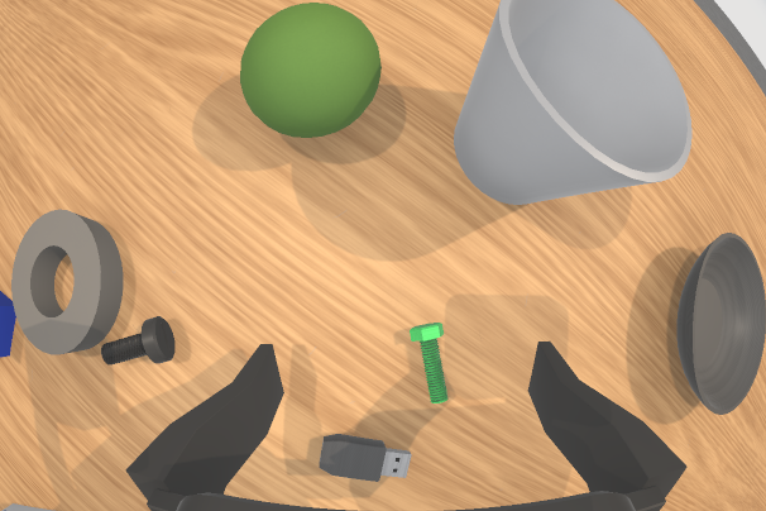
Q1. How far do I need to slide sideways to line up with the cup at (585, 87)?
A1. right 8.4 cm

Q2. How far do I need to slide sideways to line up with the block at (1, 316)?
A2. left 20.7 cm

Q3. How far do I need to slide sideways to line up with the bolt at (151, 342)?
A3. left 9.9 cm

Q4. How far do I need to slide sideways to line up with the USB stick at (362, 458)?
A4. left 1.8 cm

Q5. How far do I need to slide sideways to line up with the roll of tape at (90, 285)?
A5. left 13.1 cm

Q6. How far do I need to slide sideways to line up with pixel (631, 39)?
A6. right 9.2 cm

